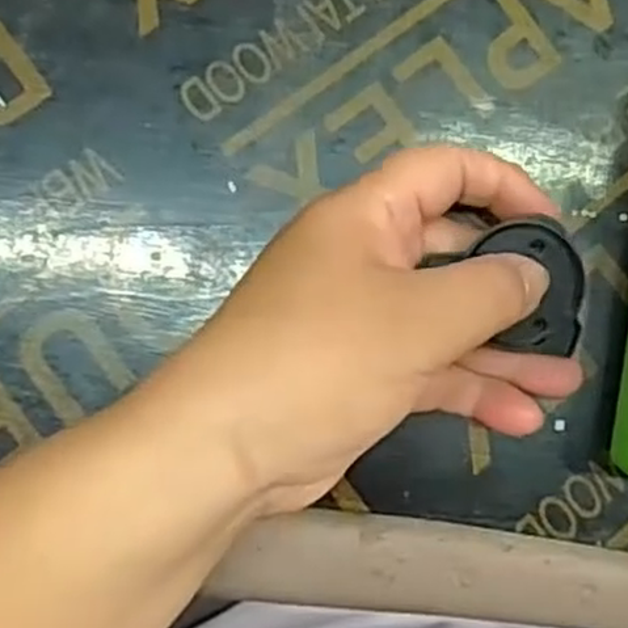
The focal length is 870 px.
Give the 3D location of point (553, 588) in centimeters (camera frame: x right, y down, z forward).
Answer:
(8.2, 9.2, 30.3)

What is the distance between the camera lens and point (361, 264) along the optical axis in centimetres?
24.4

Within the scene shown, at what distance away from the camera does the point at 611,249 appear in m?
0.313

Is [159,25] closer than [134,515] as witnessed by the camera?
No

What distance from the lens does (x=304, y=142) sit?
316 mm

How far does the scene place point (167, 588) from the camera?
0.837 feet

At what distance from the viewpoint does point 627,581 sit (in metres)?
0.305

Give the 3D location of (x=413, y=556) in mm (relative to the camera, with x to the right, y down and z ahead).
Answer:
(35, 80, 305)

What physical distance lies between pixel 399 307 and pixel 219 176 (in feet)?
0.339

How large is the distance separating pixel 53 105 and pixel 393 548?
0.634ft

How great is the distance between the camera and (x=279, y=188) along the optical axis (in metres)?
0.316

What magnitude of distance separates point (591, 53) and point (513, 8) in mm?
35

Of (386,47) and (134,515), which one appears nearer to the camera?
(134,515)

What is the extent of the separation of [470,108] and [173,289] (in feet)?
0.410

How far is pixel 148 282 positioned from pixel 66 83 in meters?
0.077

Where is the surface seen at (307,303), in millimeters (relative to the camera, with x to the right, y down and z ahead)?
(-1, -3, 236)

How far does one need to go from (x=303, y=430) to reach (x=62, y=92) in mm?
162

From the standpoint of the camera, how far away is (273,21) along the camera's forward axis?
315mm

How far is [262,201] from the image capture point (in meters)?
0.316

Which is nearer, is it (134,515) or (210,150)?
(134,515)

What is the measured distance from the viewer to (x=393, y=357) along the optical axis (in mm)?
240
